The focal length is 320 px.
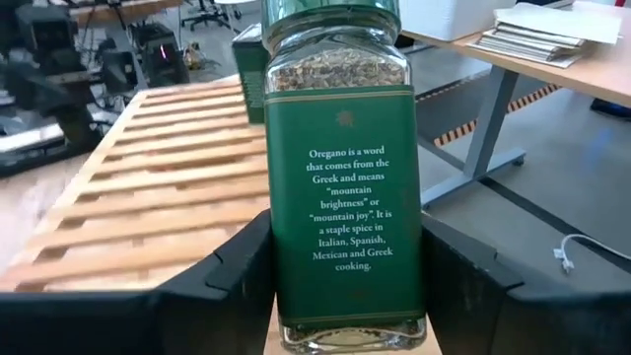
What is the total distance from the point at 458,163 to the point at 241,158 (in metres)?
1.775

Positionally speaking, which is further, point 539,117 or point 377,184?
point 539,117

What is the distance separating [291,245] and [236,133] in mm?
242

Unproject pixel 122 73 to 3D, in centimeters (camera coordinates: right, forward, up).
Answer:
(-28.4, 47.4, 15.5)

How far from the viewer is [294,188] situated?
0.085 m

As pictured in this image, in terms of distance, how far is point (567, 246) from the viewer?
1.373 m

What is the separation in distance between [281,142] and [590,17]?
1.300 metres

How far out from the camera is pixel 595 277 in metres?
1.248

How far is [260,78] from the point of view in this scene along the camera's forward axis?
0.967ft

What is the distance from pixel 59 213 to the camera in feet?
0.776

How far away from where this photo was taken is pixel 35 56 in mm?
431

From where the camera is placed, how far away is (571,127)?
2085mm

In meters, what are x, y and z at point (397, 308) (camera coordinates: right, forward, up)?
(0.023, 0.085, -0.035)

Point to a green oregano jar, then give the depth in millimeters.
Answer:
(344,177), 85 millimeters

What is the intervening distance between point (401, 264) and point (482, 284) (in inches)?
0.91

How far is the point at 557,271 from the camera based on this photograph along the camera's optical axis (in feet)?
4.220

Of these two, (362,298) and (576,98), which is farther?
(576,98)

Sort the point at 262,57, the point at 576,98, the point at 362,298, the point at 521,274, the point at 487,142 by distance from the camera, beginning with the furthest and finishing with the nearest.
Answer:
the point at 576,98 > the point at 487,142 > the point at 262,57 > the point at 362,298 > the point at 521,274
